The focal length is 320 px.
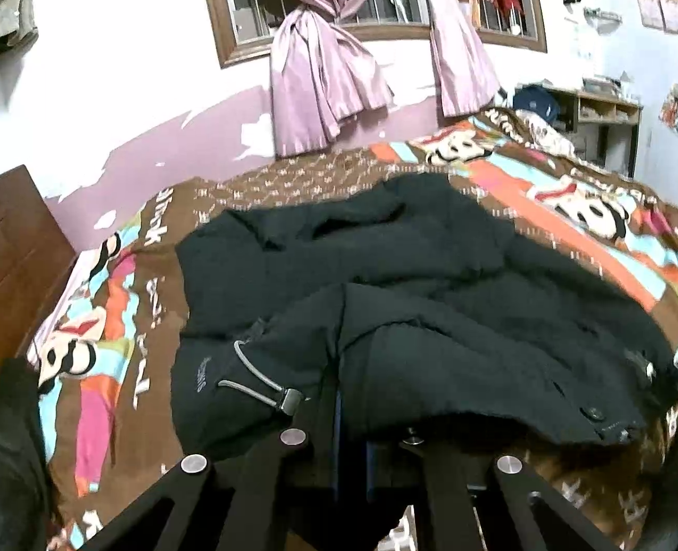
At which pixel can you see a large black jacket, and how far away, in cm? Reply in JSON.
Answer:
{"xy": [396, 274], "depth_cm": 35.9}

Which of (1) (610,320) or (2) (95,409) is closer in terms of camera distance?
(1) (610,320)

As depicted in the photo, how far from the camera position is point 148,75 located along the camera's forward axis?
827 mm

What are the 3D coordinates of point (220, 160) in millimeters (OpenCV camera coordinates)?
(-454, -443, 1106)

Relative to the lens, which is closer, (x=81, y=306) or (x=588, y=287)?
(x=588, y=287)

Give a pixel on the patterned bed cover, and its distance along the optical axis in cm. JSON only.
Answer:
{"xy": [101, 357], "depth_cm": 44.9}

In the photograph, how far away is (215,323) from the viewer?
35.7cm

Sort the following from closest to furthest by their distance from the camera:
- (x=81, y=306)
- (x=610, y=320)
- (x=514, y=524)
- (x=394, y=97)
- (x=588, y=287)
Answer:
1. (x=514, y=524)
2. (x=610, y=320)
3. (x=588, y=287)
4. (x=81, y=306)
5. (x=394, y=97)

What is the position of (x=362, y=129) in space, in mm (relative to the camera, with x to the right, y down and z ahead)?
(94, -606, 1220)

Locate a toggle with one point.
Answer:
[291,402]

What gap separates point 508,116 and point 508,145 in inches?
10.21

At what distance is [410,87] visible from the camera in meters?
1.19

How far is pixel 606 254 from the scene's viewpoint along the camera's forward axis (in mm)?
386

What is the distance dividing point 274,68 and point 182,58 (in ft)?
1.15

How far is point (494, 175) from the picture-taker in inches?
33.89

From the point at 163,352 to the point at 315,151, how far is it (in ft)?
3.22

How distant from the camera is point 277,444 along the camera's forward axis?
69 mm

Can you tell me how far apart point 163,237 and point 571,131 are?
5.636ft

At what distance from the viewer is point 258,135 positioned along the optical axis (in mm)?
1111

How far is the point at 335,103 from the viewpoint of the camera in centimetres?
103.7
